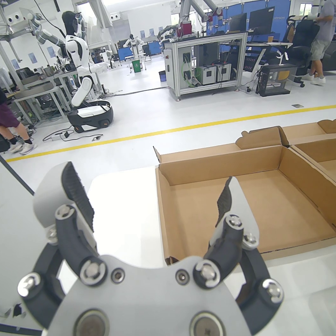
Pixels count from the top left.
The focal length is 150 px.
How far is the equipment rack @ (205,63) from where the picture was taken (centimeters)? 292.9
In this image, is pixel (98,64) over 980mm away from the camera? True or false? true
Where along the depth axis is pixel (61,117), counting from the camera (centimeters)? 303.6
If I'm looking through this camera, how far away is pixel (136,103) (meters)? 3.045
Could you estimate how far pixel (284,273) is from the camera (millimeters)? 243
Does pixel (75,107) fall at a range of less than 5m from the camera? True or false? true
